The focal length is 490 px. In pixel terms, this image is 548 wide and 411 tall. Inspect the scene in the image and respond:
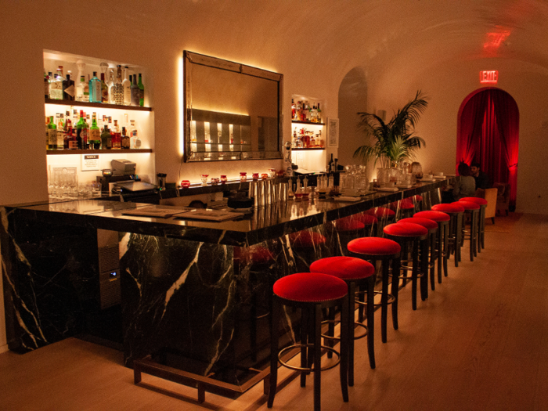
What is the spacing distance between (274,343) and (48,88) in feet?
9.36

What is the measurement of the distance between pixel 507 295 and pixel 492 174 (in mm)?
7303

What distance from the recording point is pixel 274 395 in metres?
2.68

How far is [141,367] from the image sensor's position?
9.68 feet

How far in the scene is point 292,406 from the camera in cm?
272

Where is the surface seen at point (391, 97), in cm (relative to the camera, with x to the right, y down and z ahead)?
(257, -236, 1077)

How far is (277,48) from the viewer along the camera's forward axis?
6570 millimetres

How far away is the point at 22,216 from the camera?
336 centimetres

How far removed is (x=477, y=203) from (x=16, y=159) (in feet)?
17.1

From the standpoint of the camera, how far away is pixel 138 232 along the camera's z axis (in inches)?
105

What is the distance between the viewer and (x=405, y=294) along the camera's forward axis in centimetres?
479

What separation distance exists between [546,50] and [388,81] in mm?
2896

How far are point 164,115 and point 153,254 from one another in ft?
8.10

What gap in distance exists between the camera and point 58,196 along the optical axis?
4008mm

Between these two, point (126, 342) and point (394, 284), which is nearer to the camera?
point (126, 342)

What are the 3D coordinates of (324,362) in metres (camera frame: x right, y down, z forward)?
(0.34, 1.05, 3.29)

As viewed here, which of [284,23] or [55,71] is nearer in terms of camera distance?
[55,71]

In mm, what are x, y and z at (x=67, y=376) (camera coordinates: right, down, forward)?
(-1294, 1075, 3094)

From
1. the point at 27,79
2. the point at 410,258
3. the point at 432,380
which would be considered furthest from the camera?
the point at 410,258

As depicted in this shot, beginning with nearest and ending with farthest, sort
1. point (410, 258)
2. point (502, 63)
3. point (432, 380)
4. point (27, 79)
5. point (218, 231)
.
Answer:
point (218, 231)
point (432, 380)
point (27, 79)
point (410, 258)
point (502, 63)

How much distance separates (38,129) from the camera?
377 cm

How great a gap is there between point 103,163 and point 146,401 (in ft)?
8.44

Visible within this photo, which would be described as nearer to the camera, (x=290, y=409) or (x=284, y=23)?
(x=290, y=409)
